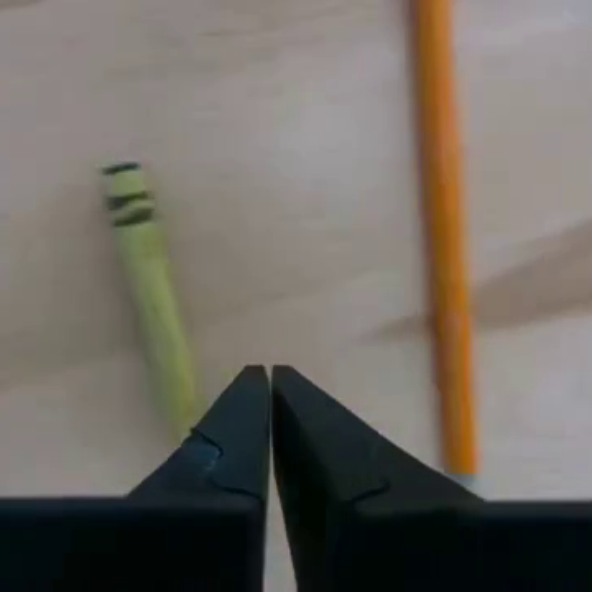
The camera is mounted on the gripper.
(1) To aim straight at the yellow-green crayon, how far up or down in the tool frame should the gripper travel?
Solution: up 1.6 cm
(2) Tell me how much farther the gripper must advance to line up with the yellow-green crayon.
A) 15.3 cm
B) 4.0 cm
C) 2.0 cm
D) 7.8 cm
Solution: C
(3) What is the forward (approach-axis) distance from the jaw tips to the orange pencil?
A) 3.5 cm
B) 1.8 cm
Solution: A
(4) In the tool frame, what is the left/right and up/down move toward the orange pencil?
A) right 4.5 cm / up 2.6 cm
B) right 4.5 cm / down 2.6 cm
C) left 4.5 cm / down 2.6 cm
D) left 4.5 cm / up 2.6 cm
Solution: A
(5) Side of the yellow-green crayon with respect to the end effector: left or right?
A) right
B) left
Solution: B
